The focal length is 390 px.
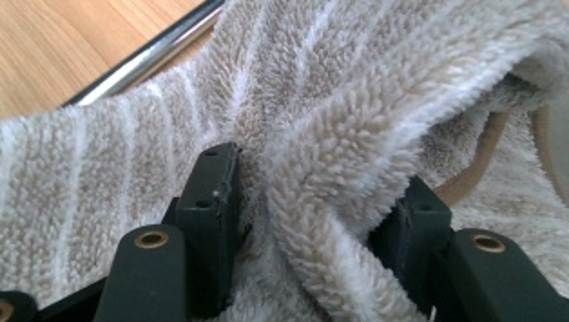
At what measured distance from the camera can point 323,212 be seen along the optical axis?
0.078 metres

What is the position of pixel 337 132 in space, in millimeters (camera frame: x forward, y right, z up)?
(78, 10, 5)

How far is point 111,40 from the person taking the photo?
149 mm

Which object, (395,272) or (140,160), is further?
(140,160)

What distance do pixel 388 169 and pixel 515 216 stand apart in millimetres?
65

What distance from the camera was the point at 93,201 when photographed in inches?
3.78

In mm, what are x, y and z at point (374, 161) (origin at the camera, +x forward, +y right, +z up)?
(76, 17, 0)

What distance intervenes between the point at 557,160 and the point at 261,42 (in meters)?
0.139

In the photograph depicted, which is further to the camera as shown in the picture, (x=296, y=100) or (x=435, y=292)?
(x=296, y=100)

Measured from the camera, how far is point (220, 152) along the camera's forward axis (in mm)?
97

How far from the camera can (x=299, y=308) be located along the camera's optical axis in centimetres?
8.1

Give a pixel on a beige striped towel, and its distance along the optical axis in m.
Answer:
[352,91], 0.080 m

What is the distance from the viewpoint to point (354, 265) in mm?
77

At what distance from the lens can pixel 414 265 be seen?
80 millimetres

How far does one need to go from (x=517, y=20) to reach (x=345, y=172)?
0.046 m

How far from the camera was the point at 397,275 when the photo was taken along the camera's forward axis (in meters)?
0.081

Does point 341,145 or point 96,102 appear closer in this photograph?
point 341,145
